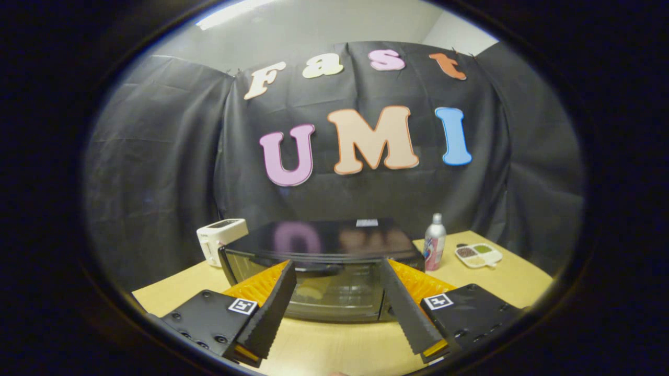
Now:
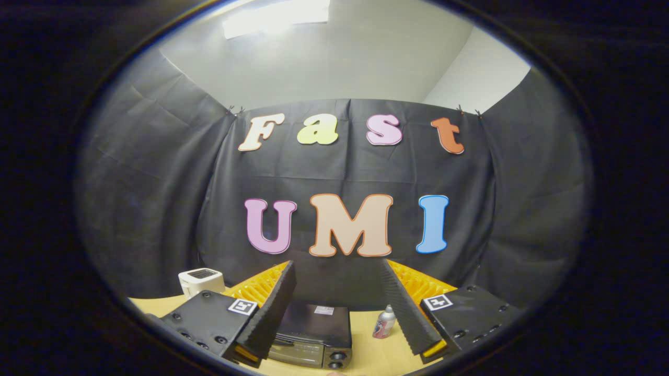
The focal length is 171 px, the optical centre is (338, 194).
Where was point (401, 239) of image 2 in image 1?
[426, 149]
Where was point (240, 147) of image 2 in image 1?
[246, 96]
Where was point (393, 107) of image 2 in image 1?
[391, 45]
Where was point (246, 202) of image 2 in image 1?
[262, 140]
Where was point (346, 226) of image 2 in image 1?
[369, 137]
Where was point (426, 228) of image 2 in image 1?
[448, 139]
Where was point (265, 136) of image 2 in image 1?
[270, 81]
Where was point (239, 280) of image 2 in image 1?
[264, 225]
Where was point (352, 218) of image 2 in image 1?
[373, 129]
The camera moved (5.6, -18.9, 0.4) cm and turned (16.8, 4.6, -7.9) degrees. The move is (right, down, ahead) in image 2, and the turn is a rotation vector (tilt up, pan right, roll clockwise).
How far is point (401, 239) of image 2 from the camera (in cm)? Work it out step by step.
Same point in image 1: (426, 149)
Lens distortion: too large to triangulate
Depth by eye ~ 66.5 cm
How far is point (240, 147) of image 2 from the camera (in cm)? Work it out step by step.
Same point in image 1: (246, 96)
Lens distortion: too large to triangulate
Depth by eye ~ 90.5 cm
